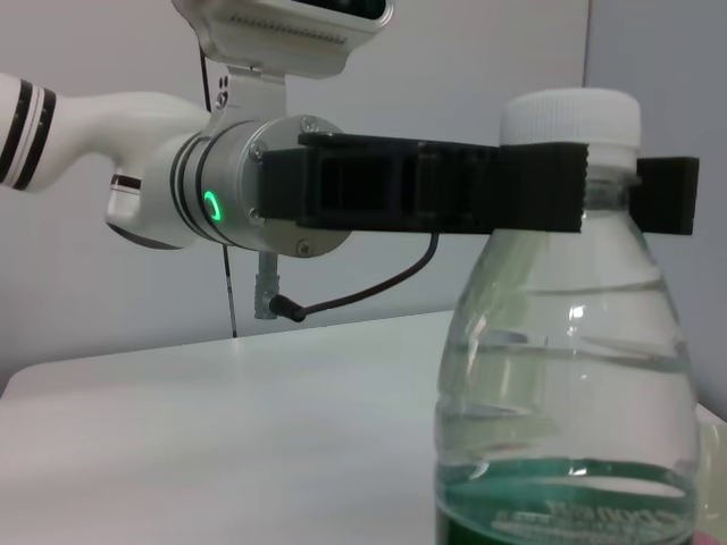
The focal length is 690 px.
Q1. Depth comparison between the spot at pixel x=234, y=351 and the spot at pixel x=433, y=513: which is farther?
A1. Looks like the spot at pixel x=234, y=351.

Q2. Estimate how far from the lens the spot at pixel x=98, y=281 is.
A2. Roughly 69.9 centimeters from the viewpoint.

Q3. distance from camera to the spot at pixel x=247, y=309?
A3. I'd say 75.3 centimeters.

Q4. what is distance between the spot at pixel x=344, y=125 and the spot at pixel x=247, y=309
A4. ~22.5 centimeters

